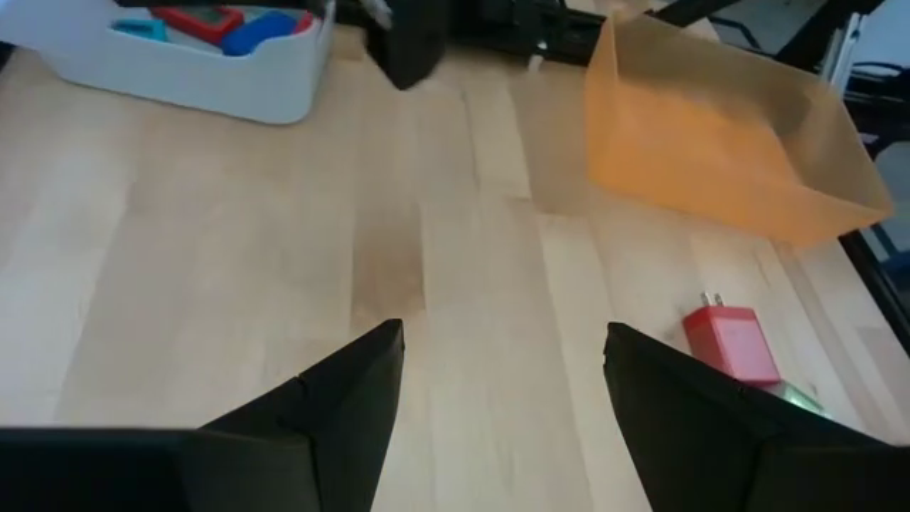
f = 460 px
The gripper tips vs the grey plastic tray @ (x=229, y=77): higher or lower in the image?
The gripper tips are lower in the image.
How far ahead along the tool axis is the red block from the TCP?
18.2 cm along the approach axis.
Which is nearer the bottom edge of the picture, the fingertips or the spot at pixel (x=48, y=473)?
The spot at pixel (x=48, y=473) is nearer the bottom of the picture than the fingertips.
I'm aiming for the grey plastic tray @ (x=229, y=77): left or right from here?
Pretty sure it's left.
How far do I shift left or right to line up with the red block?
Just about 17.6 cm to the right.
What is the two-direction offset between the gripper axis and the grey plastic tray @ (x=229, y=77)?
It's 16.6 cm to the left and 6.6 cm up.
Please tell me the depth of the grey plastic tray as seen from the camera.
Maybe 30.8 cm.
